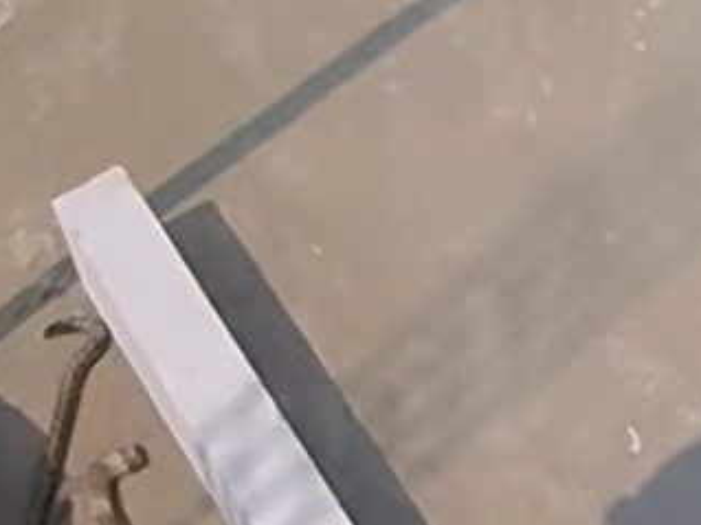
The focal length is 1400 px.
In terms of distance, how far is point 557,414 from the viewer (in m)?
1.45

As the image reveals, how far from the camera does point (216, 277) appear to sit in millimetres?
1480

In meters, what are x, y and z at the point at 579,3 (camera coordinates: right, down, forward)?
(0.260, -0.296, 1.666)

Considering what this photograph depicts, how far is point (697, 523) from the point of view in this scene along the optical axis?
138.8 centimetres

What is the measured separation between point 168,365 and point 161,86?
47.3cm

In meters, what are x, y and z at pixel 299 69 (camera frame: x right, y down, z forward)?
(-0.059, -0.219, 1.625)

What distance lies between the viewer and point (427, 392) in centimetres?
144.9

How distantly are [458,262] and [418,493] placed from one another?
0.853 ft

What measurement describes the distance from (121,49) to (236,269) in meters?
0.30

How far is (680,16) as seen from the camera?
1.66m

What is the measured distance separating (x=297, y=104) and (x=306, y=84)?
2.6cm

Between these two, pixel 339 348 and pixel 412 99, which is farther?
pixel 412 99

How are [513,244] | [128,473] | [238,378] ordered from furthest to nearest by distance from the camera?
[513,244], [128,473], [238,378]

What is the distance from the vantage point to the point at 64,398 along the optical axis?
142.7 cm

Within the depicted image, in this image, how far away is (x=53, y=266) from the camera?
1504 mm

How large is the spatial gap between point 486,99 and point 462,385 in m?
0.35

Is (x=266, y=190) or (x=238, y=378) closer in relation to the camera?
(x=238, y=378)

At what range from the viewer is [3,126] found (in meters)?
1.56

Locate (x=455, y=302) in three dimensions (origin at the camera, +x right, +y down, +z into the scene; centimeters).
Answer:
(11.1, 4.3, 150.0)

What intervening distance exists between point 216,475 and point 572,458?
408 millimetres

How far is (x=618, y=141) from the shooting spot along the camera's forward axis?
1.59 meters

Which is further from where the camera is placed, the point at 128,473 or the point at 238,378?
the point at 128,473

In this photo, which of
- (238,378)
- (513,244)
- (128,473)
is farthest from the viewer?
(513,244)
